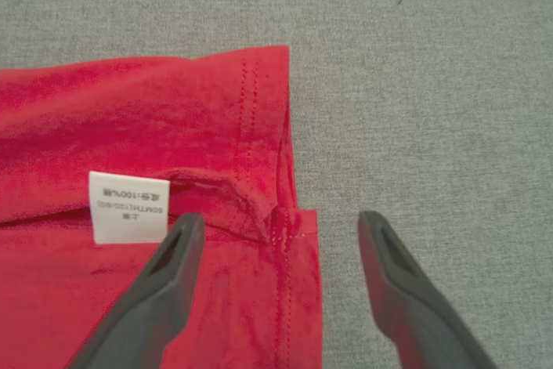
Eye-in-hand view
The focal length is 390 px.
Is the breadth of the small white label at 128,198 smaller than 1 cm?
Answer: no
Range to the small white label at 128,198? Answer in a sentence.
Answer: In camera coordinates, the small white label at 128,198 has a depth of 12.8 cm.
